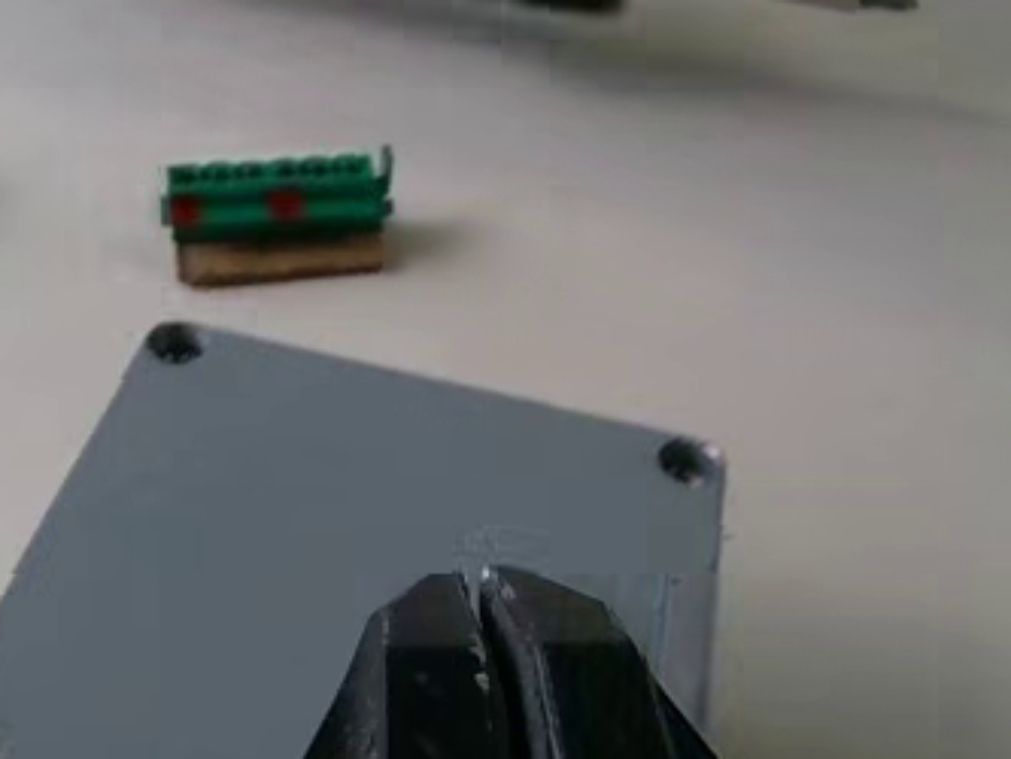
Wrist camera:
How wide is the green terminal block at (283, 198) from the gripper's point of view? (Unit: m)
Approximately 0.017 meters

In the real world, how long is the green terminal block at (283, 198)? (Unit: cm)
Approximately 4.8 centimeters

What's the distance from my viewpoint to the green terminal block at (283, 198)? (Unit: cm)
Approximately 24.9 centimeters

